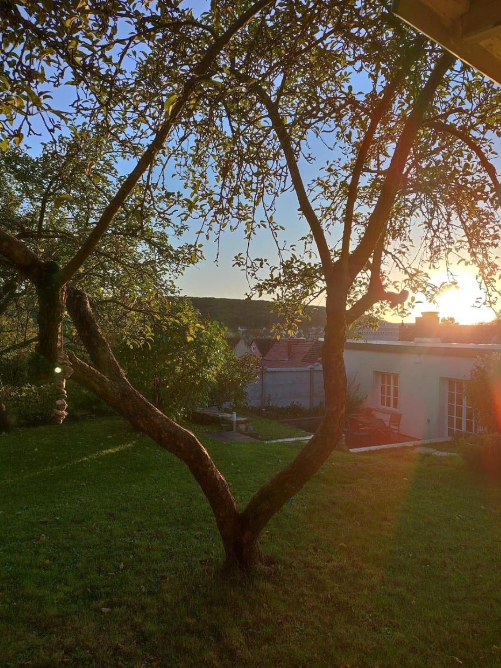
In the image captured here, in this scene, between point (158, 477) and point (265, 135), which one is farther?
point (158, 477)

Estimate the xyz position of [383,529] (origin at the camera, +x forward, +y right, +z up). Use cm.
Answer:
(621, 182, -268)

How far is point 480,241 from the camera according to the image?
5.59 meters

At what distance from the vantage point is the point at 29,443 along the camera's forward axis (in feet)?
37.6

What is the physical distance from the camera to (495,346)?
42.3 ft

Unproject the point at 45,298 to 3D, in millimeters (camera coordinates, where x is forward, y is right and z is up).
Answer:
(3542, -1593, 276)

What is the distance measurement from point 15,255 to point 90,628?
3155mm

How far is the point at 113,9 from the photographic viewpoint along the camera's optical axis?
3.63 m

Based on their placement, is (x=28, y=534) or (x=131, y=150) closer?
(x=131, y=150)

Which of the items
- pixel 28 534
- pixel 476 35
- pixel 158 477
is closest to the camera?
pixel 476 35

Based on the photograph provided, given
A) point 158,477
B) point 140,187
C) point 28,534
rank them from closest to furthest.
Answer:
point 140,187 → point 28,534 → point 158,477

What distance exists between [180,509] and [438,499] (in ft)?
14.1

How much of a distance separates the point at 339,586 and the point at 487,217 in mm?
4656

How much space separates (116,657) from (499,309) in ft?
16.9

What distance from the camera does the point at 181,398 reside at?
40.4 feet

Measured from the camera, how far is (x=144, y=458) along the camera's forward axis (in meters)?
9.89

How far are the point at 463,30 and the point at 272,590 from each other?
15.3 ft

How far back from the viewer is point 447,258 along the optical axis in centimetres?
590

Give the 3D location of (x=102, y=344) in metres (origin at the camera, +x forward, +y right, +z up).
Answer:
(4.42, -1.44, -0.11)

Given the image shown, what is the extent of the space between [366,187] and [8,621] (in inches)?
237

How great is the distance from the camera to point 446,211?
5.75 m

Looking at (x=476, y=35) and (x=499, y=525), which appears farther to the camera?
(x=499, y=525)

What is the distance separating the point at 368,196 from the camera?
5.97 meters
